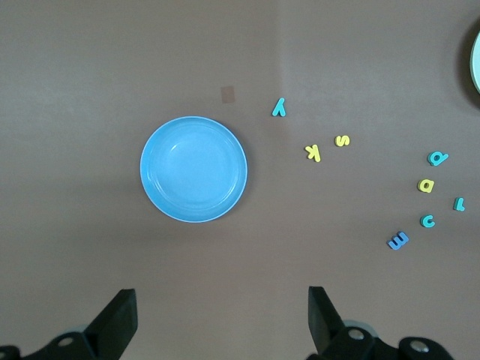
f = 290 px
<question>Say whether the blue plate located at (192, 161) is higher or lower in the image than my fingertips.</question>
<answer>higher</answer>
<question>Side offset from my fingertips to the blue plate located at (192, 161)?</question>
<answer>8.5 centimetres to the left</answer>
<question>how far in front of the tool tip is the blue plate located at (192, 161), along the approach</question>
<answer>39.4 centimetres</answer>
